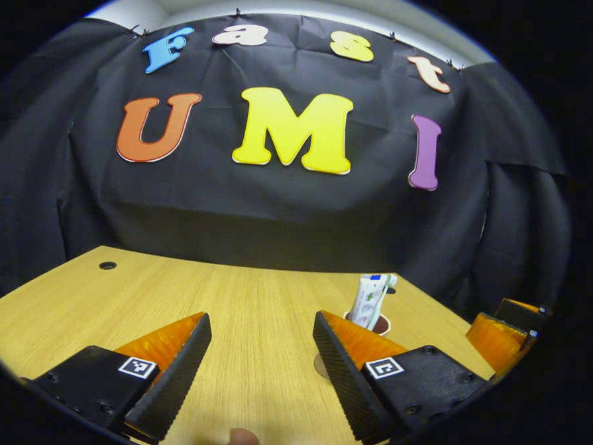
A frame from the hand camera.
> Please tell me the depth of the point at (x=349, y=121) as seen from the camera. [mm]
461 mm.
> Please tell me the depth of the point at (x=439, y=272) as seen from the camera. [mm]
609 mm.
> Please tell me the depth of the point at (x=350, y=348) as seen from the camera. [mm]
86 mm.
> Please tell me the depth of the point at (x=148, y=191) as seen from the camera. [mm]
418 mm.
